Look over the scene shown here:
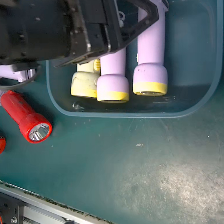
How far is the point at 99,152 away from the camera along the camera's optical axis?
0.343 m

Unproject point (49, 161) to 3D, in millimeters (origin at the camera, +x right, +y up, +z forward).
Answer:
(-116, -92, 417)

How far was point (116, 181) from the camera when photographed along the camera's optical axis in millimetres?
319

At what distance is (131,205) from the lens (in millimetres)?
302

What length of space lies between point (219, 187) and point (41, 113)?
13.94 inches

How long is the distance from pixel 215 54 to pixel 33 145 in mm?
384

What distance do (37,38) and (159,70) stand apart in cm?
13.5

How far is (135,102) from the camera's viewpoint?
30.0 cm

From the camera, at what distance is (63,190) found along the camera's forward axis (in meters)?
0.393

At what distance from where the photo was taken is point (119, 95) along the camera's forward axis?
27.6cm

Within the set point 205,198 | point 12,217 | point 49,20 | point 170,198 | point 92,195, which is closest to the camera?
point 49,20

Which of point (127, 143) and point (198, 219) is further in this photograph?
point (127, 143)

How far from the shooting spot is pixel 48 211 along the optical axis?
0.414 metres

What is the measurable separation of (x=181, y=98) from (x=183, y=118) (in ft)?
0.087

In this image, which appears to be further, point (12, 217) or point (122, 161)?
point (12, 217)

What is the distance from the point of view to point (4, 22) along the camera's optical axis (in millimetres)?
163

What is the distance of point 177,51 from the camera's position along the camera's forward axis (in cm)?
26.2

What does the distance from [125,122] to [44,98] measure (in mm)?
195

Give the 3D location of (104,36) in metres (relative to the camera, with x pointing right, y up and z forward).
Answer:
(-0.004, 0.059, 0.178)

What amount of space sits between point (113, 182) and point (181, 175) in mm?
117

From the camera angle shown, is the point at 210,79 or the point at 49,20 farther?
the point at 210,79

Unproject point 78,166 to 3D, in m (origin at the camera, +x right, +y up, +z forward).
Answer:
(-0.056, -0.093, 0.371)

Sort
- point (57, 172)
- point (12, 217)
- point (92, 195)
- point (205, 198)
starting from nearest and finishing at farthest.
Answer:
1. point (205, 198)
2. point (92, 195)
3. point (57, 172)
4. point (12, 217)
